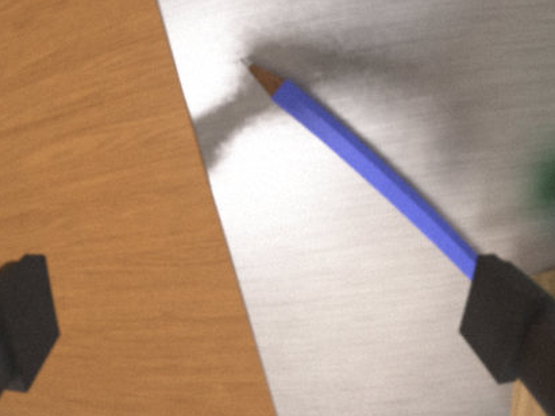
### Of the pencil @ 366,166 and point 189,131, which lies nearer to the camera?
The pencil @ 366,166.

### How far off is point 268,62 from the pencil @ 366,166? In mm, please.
~47 millimetres.

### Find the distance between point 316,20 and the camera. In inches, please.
~5.2 inches.

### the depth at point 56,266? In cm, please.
~111.0 centimetres.

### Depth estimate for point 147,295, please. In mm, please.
~1097 millimetres.

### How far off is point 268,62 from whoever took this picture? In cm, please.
~14.1 centimetres.

